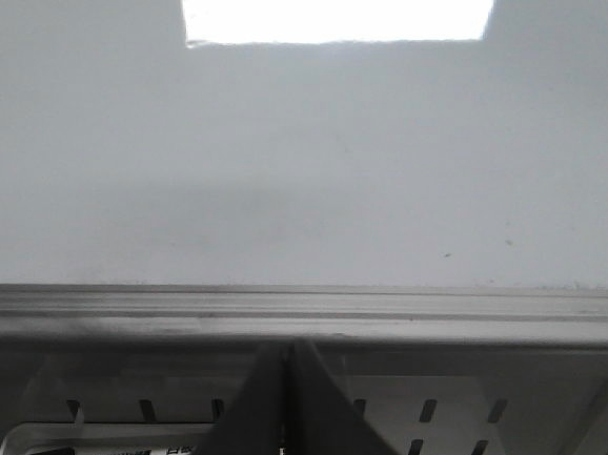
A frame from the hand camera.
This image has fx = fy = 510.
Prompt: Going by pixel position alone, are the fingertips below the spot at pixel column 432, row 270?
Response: Yes.

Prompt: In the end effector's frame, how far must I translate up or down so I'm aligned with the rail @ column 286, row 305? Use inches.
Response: down by 0.8

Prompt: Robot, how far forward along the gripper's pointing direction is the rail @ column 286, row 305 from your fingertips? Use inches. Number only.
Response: 3.0

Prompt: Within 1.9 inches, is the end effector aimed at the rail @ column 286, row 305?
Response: Yes.

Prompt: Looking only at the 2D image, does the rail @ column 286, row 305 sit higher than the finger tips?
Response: Yes.

